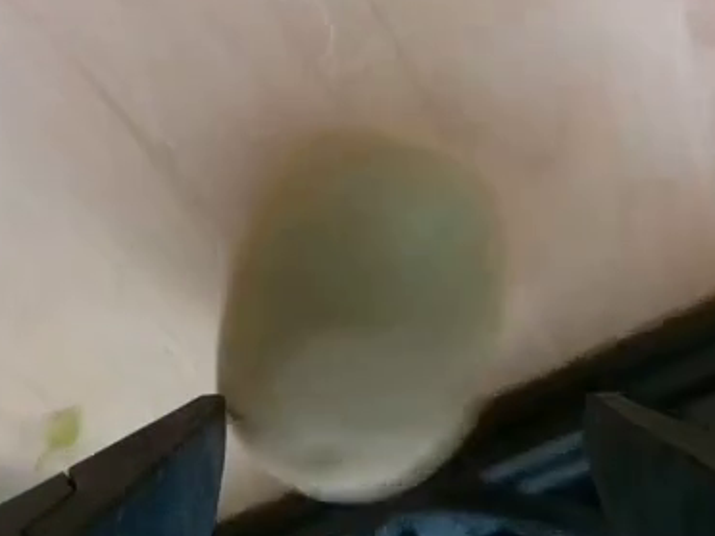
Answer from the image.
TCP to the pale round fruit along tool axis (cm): 1.0
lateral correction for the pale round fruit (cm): 0.7 to the left
